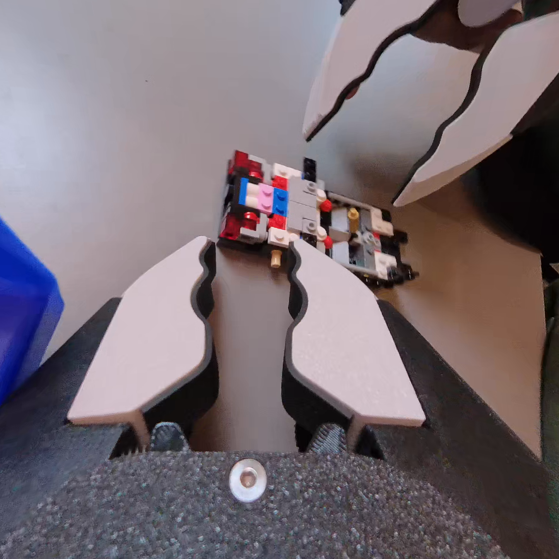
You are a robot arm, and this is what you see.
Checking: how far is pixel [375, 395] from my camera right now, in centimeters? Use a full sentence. The range from the camera to pixel [375, 395] is 7.0 cm.
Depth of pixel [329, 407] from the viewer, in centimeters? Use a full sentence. The depth of pixel [329, 407] is 6.7 cm.
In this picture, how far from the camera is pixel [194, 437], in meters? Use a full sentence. Pixel [194, 437] sits 0.130 m from the camera.
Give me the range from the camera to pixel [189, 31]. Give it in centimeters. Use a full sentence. In this image, the depth of pixel [189, 31] is roughly 19.5 cm.
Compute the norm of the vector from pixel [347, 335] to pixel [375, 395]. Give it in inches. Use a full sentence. The distance separating pixel [347, 335] and pixel [375, 395] is roughly 0.7 in.
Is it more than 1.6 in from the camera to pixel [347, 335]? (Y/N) Y
